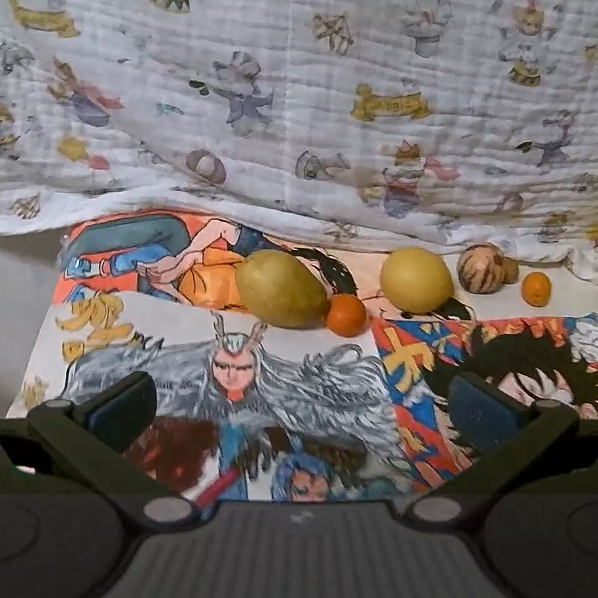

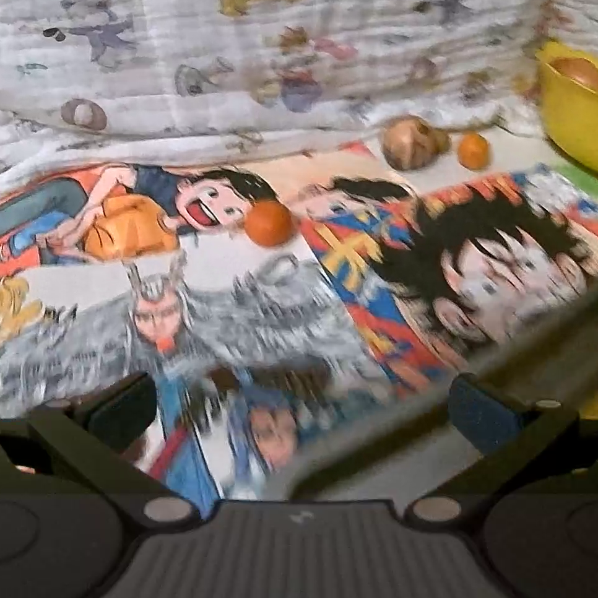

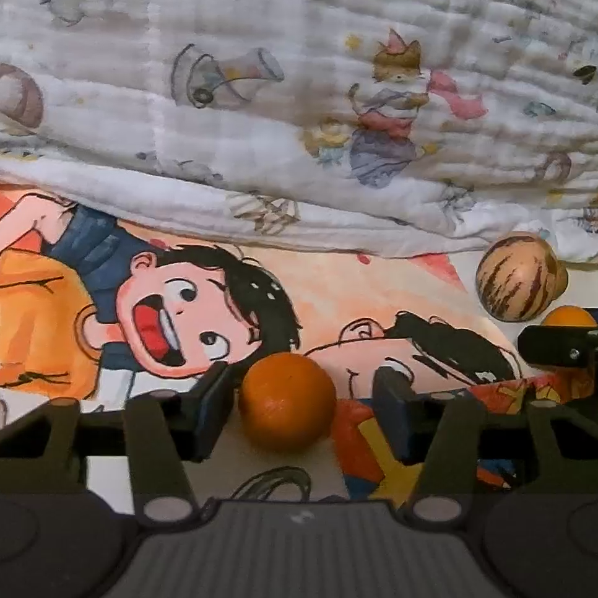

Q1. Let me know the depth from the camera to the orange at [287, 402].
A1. Somewhere near 14.3 cm.

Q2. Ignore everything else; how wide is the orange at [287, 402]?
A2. I'd estimate 3.3 cm.

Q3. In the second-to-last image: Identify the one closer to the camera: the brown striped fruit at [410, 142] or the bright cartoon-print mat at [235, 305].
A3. It looks like the bright cartoon-print mat is nearer.

